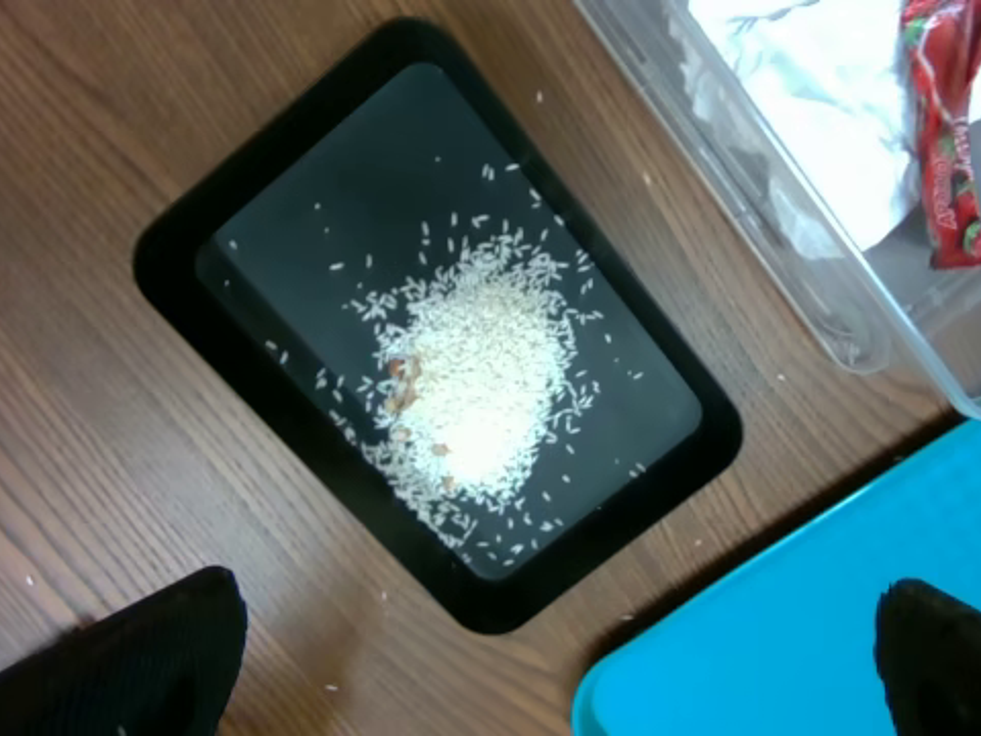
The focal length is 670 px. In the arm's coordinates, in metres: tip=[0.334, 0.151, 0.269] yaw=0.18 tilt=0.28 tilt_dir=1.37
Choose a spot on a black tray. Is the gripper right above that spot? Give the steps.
Black tray: at (313, 195)
Spot straight below the gripper: (510, 336)
Gap right in the picture ≈ -0.101 m
Gap up in the picture ≈ 0.074 m
Picture right, in the arm's axes = (cos(yaw), sin(yaw)) = (cos(0.18), sin(0.18)) = (0.984, 0.179)
Picture up, in the arm's axes = (-sin(yaw), cos(yaw)) = (-0.179, 0.984)
Move = gap right * picture right + gap up * picture up = -0.101 * (0.984, 0.179) + 0.074 * (-0.179, 0.984) = (-0.113, 0.055) m
Target = tip + move = (0.334, 0.151) + (-0.113, 0.055) = (0.221, 0.206) m
Length of the move = sqrt((-0.113)^2 + 0.055^2) = 0.126 m
Lined up (within 0.02 m)? 0.126 >= 0.02, so no
